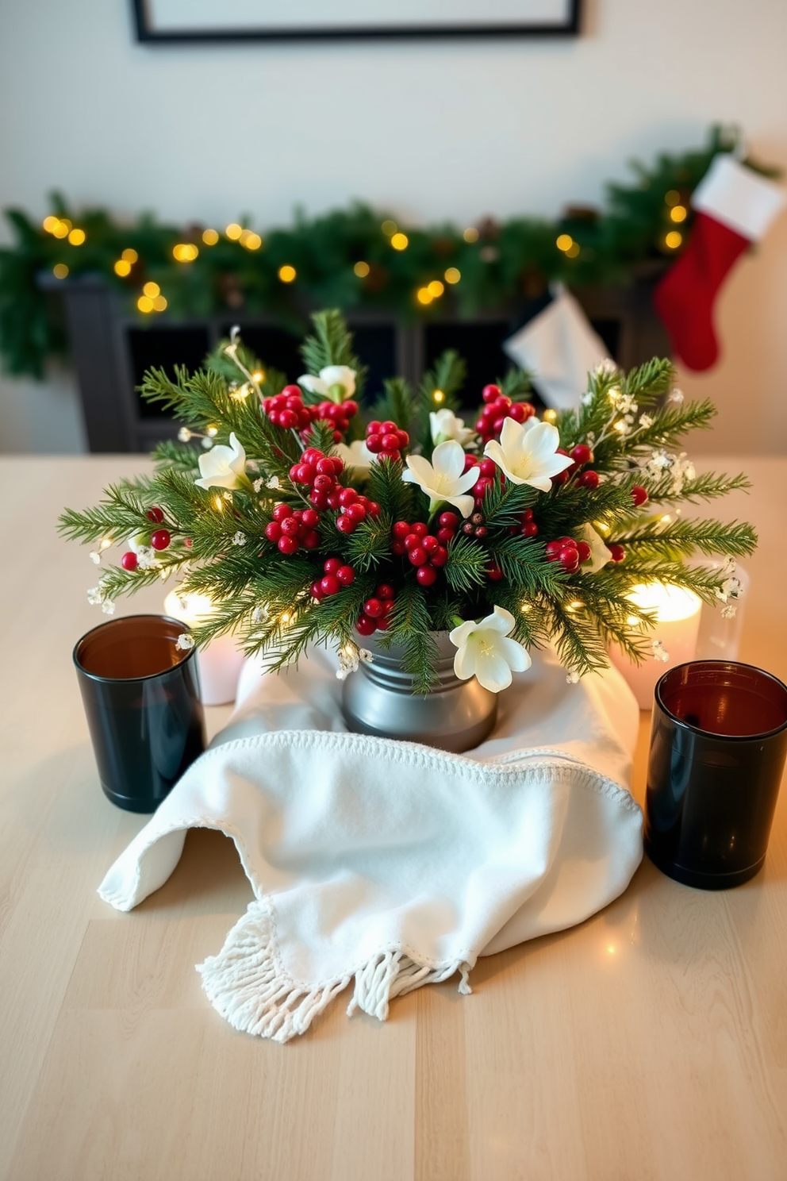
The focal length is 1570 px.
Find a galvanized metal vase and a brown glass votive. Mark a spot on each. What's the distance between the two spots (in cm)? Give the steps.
Galvanized metal vase: pixel (420, 711), depth: about 94.4 cm
Brown glass votive: pixel (140, 708), depth: about 93.3 cm
Difference in the image plane: about 16.7 cm
Depth difference = 94.4 - 93.3 = 1.1 cm
Total distance = sqrt(difference in the image plane^2 + depth difference^2) = sqrt(16.7^2 + 1.1^2) = 16.7 cm
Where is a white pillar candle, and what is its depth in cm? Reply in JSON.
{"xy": [662, 636], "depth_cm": 100.8}
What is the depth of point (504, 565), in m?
0.874
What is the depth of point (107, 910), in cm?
90.4
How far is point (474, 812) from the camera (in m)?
0.903
